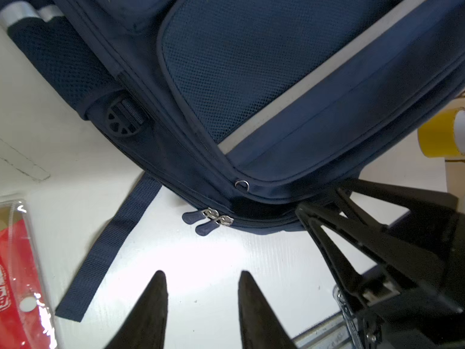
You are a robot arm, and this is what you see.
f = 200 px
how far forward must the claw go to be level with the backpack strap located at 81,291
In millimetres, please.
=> roughly 58 millimetres
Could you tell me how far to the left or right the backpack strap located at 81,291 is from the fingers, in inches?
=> 4.6 inches left
